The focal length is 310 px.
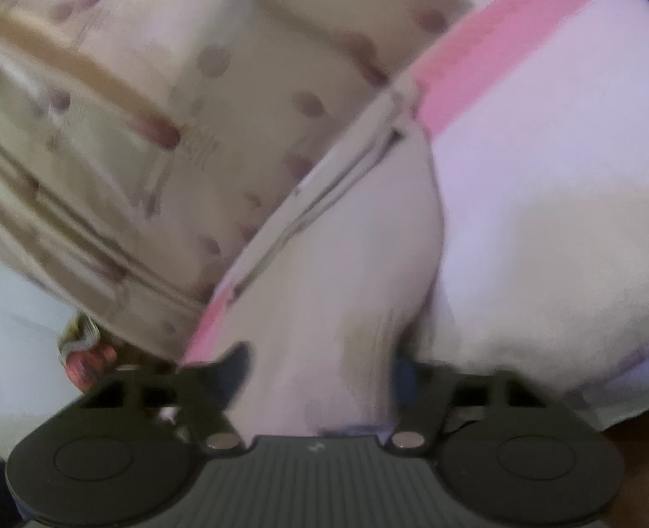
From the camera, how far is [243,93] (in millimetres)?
602

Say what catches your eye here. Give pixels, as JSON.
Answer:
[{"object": "garment", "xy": [341, 266]}]

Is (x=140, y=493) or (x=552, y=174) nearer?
(x=140, y=493)

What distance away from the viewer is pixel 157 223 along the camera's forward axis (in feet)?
2.826

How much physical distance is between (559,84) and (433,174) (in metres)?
0.124

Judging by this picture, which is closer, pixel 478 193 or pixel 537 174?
pixel 537 174

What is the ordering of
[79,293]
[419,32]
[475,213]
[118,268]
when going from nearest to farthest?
[475,213] → [419,32] → [118,268] → [79,293]

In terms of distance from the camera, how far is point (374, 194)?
30.4cm

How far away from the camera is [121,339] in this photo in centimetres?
111.0

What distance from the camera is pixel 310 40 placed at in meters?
0.515

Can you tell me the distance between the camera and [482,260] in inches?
5.69

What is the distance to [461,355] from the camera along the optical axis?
12.7cm

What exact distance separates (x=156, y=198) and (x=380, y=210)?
2.527 ft

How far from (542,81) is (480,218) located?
0.126 m

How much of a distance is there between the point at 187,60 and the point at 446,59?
52.8cm

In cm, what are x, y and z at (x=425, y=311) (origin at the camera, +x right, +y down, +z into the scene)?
(5.0, 2.3, 15.1)

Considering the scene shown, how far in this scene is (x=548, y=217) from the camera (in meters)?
0.118

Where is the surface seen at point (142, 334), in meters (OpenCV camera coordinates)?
(-0.760, 0.290, 1.157)
